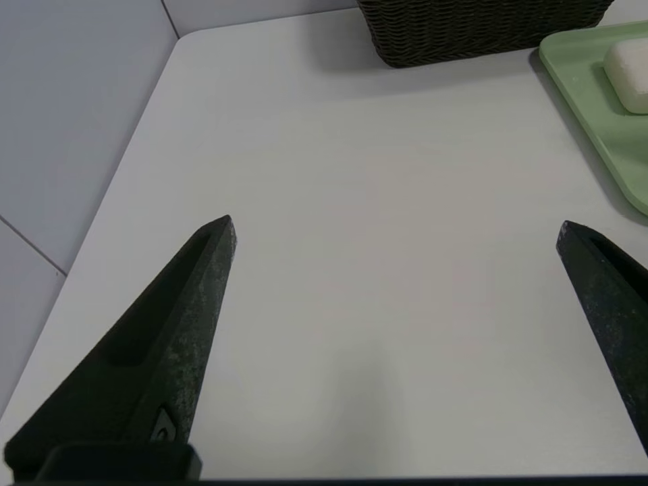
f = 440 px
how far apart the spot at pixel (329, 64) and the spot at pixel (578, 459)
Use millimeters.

roughly 444 mm

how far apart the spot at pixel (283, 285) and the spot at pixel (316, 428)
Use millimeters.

roughly 103 mm

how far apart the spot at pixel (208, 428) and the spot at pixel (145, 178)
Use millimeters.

roughly 254 mm

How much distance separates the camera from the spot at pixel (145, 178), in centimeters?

About 41.9 cm from the camera.

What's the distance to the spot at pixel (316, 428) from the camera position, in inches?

It's about 9.5 in away.

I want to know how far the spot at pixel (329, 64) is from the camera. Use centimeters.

49.7 cm.

